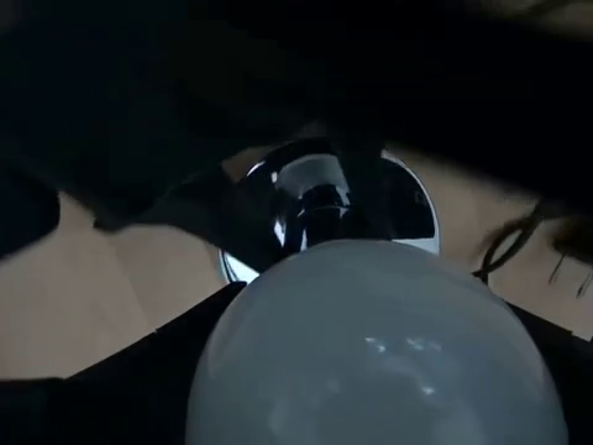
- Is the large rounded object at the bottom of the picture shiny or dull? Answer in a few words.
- Shiny, with small reflections
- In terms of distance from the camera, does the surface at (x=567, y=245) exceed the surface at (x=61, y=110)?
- Yes
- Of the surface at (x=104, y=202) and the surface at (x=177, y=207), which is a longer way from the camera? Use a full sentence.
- Of the surface at (x=104, y=202) and the surface at (x=177, y=207), the more distant from the viewpoint is the surface at (x=177, y=207).
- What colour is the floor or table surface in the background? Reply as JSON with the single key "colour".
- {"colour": "light brown"}
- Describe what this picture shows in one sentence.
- A dim close-up shows a large, smooth, whitish globe in front of a shiny round metal piece, with dark shapes around them and a light brown surface behind.
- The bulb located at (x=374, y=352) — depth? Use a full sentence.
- Along the camera's viewing axis, the bulb located at (x=374, y=352) is 5.7 cm out.
